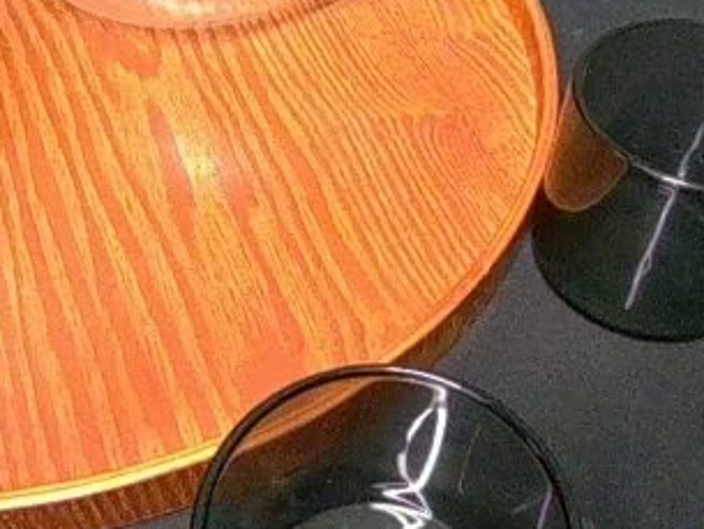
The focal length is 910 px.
The depth offset of the spot at pixel (545, 259) relative to the spot at pixel (347, 511) is 6.6 cm.
The depth offset of the spot at pixel (562, 428) relative to the spot at pixel (326, 463) is 4.3 cm.
Between the spot at pixel (347, 511) and the round orange-brown wooden tray seen at (181, 241), the distance is 10.4 cm.
From the lens, the spot at pixel (700, 326) is about 24.1 cm away.
From the viewpoint of this photo, the round orange-brown wooden tray seen at (181, 241) is 26.2 cm away.
The spot at pixel (605, 377) is at a depth of 23.8 cm.
